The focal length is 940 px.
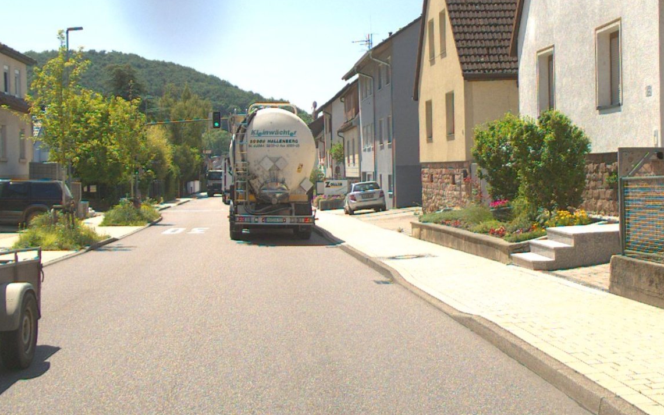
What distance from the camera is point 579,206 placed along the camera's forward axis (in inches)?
773

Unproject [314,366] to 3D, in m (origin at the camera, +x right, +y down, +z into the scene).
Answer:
(-0.15, 1.29, 8.06)

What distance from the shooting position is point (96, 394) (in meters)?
6.97

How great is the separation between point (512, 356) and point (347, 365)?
1526 mm

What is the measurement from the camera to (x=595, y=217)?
1651cm

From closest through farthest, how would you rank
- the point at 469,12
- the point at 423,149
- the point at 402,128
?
the point at 469,12 < the point at 423,149 < the point at 402,128

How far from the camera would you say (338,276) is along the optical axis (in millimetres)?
16378

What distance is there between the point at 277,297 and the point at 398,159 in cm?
3180

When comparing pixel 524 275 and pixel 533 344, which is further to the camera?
pixel 524 275

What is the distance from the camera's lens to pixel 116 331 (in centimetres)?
1003

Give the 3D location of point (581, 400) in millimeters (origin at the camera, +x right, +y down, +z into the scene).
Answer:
(1769, 1305, 6694)

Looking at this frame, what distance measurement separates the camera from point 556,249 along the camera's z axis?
1429 centimetres

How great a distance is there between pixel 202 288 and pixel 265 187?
12205mm

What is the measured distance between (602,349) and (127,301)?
716cm

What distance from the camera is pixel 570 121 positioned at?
17.4 m

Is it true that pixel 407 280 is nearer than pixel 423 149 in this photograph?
Yes

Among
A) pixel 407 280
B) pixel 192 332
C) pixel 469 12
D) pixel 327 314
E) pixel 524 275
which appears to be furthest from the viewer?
pixel 469 12

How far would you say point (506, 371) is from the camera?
778cm

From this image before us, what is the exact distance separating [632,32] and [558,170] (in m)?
2.69

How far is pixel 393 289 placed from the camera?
14.1 m

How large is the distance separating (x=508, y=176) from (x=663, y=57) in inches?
222

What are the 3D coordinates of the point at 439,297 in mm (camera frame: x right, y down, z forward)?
(1462, 1165, 12857)

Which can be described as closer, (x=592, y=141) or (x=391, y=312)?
(x=391, y=312)
